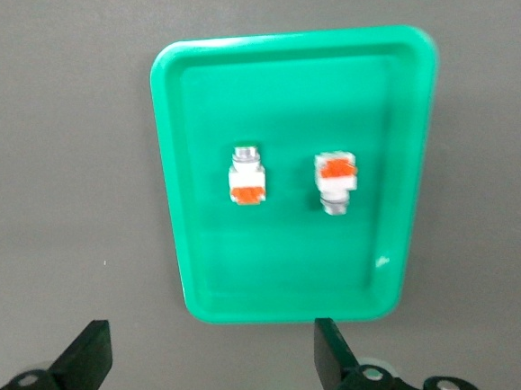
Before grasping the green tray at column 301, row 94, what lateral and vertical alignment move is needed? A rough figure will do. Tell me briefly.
0.08 meters right and 0.16 meters up.
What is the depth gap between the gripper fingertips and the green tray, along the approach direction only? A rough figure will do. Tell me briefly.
Estimated 0.20 meters.
